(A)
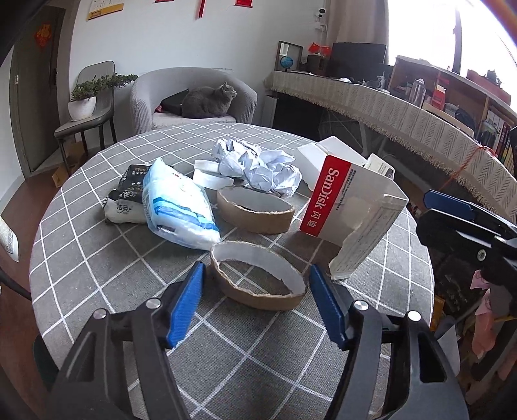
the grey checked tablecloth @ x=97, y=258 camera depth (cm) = 11
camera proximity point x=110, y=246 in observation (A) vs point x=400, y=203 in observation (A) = point x=400, y=203 in observation (A)
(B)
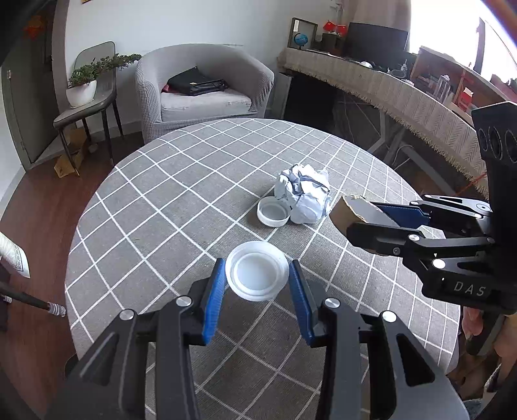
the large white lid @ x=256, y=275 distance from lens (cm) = 12
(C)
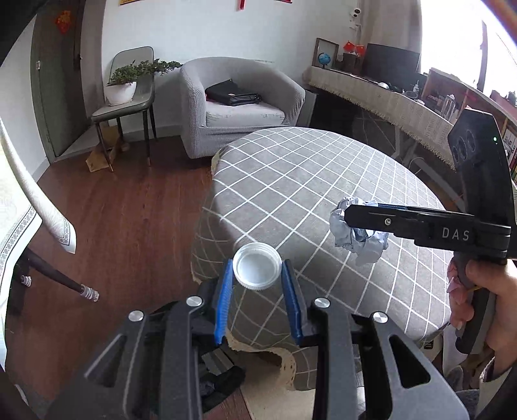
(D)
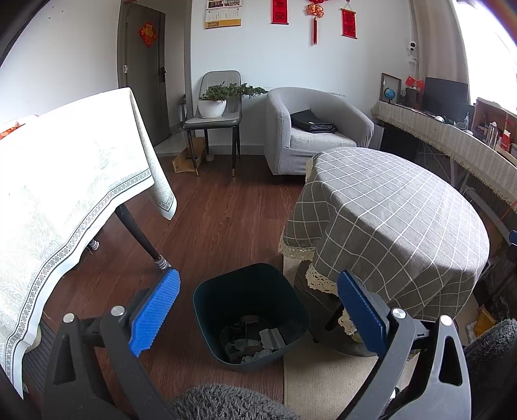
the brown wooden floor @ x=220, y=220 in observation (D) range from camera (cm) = 107
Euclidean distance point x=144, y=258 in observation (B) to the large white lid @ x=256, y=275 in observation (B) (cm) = 9
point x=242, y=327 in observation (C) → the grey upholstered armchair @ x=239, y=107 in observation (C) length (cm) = 115
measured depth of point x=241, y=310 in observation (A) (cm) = 11
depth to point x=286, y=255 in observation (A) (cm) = 15
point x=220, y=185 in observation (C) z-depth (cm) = 25
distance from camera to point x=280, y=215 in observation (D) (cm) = 111
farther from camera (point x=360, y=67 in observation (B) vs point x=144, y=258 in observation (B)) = point x=360, y=67 in observation (B)
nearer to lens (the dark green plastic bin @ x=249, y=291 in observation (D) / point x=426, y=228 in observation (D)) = point x=426, y=228 in observation (D)
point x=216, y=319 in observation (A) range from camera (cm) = 10
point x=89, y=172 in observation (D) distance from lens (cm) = 30
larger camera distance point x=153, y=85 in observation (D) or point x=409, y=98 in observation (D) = point x=153, y=85 in observation (D)
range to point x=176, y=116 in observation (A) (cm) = 97
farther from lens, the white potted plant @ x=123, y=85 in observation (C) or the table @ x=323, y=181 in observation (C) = white potted plant
